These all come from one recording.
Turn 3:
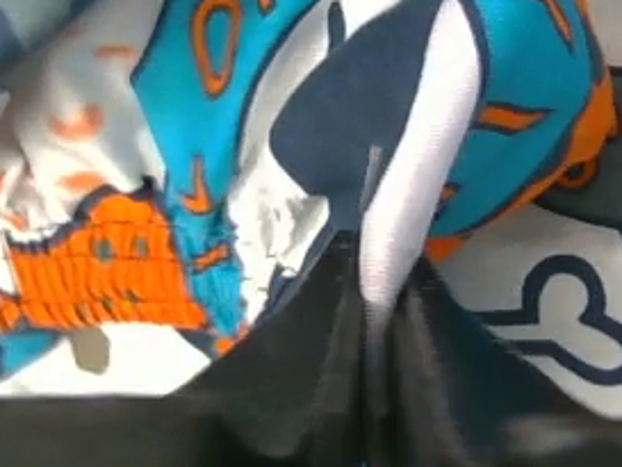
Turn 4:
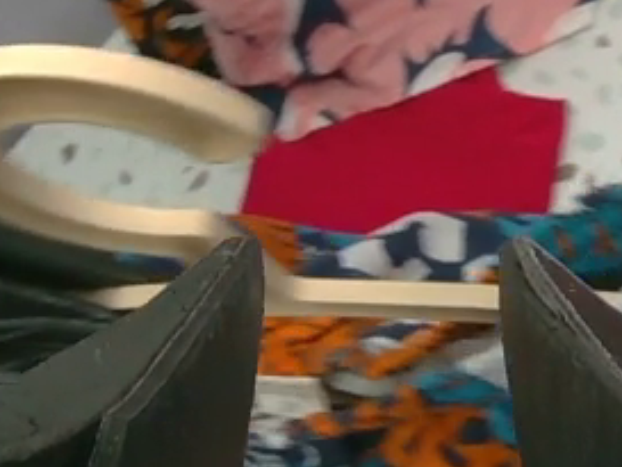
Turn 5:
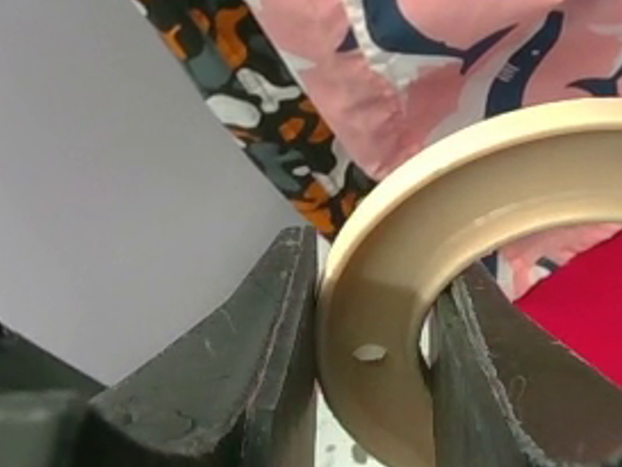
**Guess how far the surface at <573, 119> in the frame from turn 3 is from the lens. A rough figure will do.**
14cm

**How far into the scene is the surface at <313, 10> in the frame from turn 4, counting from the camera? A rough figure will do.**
59cm

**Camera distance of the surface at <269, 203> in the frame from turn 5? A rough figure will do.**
82cm

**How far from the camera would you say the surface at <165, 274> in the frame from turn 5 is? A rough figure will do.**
78cm

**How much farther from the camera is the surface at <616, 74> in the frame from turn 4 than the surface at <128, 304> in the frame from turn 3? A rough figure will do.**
38cm

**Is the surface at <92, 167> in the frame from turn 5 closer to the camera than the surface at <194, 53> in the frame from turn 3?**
no

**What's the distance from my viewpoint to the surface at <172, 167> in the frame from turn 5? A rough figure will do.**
75cm

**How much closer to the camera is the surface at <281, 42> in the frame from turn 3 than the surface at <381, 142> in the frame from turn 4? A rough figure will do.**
48cm

